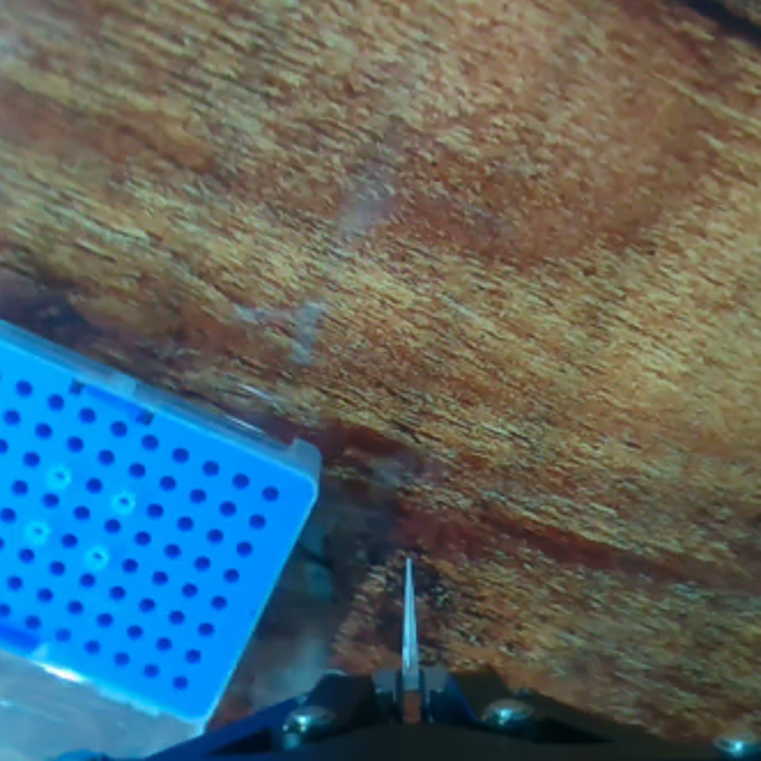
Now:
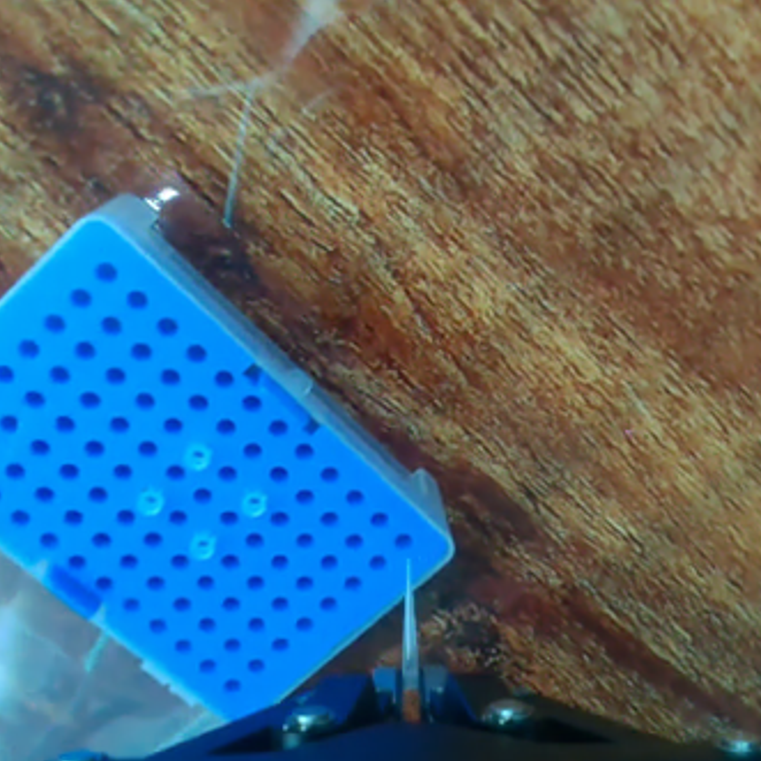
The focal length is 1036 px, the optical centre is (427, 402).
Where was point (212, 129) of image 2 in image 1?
[3, 214]
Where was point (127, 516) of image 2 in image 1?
[27, 553]
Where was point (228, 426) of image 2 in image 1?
[77, 442]
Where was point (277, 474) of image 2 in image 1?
[135, 471]
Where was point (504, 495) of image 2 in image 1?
[381, 437]
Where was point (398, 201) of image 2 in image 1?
[176, 212]
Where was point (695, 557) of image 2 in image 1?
[582, 432]
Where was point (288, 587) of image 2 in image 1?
[190, 572]
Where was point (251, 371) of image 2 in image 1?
[75, 387]
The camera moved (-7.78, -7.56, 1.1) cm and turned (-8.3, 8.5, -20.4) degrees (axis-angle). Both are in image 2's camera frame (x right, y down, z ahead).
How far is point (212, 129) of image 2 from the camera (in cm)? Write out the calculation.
In image 1: (3, 214)
Lens distortion: small
Without the rotation = (3, 214) rotated by (8.3, -8.5, 20.4) degrees = (-78, -149)
Parallax in x = -78 - 212 = -290 px
Pixels from centre = -78 - 427 = -505 px
Depth = (focal length * move right - pixels from centre * move ahead) / parallax = (1036 * (-7.78) - (-505) * 1.1) / (-290) = (-8060.08 - (-555.5)) / (-290) = -7504.58 / (-290) = 25.9 cm
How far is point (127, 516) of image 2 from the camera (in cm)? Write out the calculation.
In image 1: (27, 553)
Lens distortion: small
Without the rotation = (27, 553) rotated by (8.3, -8.5, 20.4) degrees = (-162, 222)
Parallax in y = 222 - 516 = -294 px
Pixels from centre = 222 - 402 = -180 px
Depth = (focal length * move down - pixels from centre * move ahead) / parallax = (1036 * (-7.56) - (-180) * 1.1) / (-294) = (-7832.16 - (-198)) / (-294) = -7634.16 / (-294) = 26.0 cm
